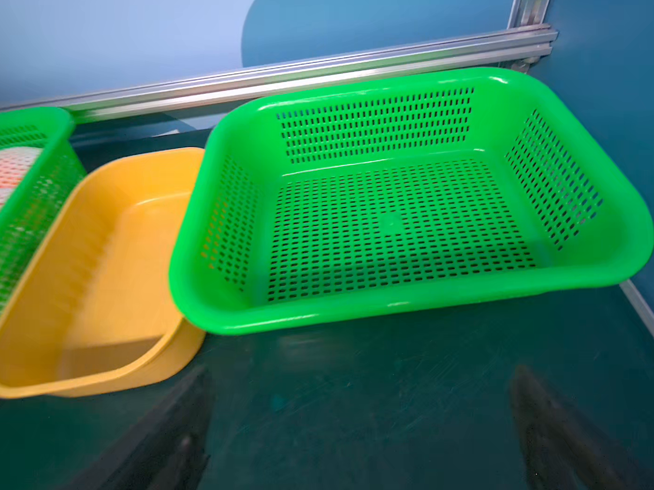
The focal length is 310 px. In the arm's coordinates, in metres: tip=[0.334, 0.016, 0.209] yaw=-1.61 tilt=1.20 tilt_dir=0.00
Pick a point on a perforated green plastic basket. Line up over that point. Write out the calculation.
Perforated green plastic basket: at (424, 191)
Going straight down, the gripper lands at: (384, 465)
Gap right in the image ≈ 0.065 m
Gap up in the image ≈ 0.256 m
Image right, in the arm's axes = (cos(yaw), sin(yaw)) = (cos(-1.61), sin(-1.61)) = (-0.039, -0.999)
Image up, in the arm's axes = (-sin(yaw), cos(yaw)) = (0.999, -0.039)
Move = gap right · image right + gap up · image up = 0.065 · (-0.039, -0.999) + 0.256 · (0.999, -0.039) = (0.253, -0.075) m
Target = tip + move = (0.334, 0.016) + (0.253, -0.075) = (0.587, -0.059) m
Length of the move = √(0.253² + (-0.075)²) = 0.264 m
Lined up before moving (within 0.02 m)? 0.264 ≥ 0.02, so no
